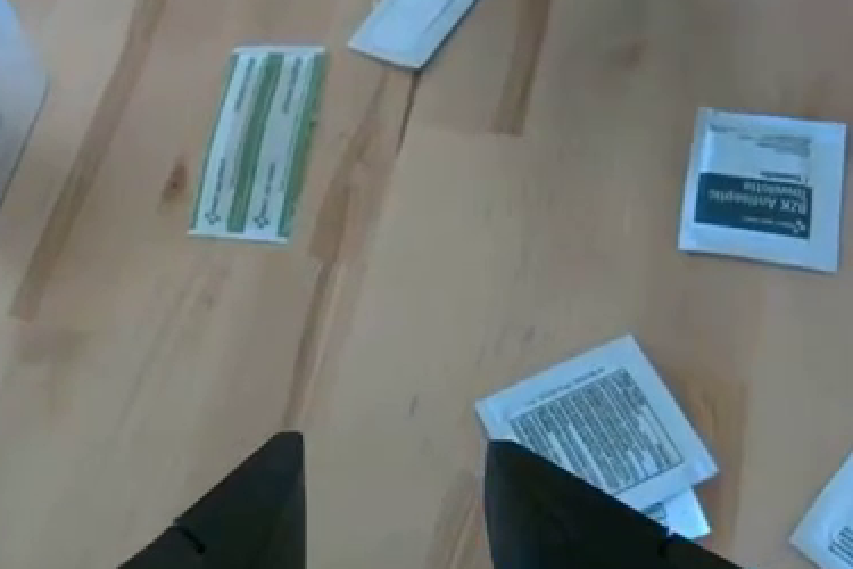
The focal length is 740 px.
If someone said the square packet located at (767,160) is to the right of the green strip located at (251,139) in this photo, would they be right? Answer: yes
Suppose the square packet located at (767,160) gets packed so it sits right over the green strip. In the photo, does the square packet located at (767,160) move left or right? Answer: left
